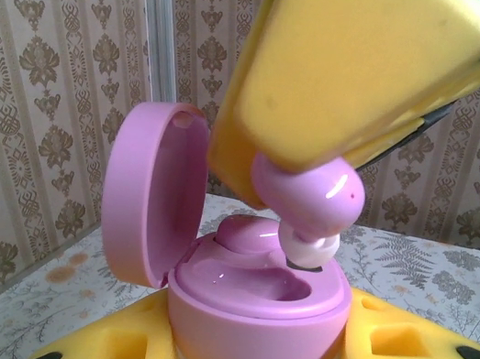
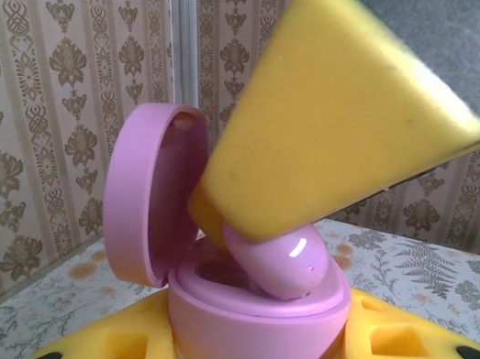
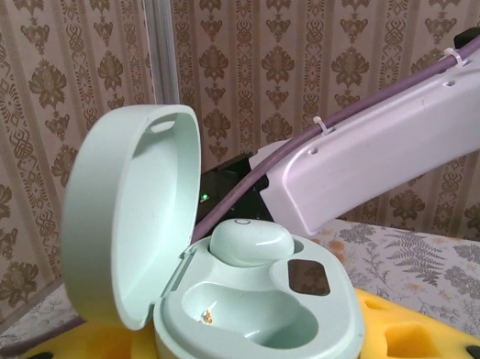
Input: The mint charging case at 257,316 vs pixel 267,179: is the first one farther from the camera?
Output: No.
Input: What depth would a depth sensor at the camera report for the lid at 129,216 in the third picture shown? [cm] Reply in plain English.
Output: Around 8.7cm.
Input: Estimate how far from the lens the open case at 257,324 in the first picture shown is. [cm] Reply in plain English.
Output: Its depth is about 5.9cm.
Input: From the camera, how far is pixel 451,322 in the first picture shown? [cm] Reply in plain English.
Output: 46.8cm.
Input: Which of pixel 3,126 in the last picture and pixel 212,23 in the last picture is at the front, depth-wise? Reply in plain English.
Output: Pixel 3,126 in the last picture, by the look of it.
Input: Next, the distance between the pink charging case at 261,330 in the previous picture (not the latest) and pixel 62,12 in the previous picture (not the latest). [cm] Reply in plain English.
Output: I get 60.4cm.
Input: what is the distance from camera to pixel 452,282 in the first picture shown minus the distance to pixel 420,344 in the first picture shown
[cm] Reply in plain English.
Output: That's about 47.9cm.
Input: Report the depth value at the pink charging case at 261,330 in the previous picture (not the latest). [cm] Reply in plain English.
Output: 6.0cm from the camera.
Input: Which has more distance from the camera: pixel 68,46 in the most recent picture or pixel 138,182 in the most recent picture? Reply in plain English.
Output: Probably pixel 68,46 in the most recent picture.
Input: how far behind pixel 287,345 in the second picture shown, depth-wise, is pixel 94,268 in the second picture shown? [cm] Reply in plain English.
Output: My estimate is 50.0cm.
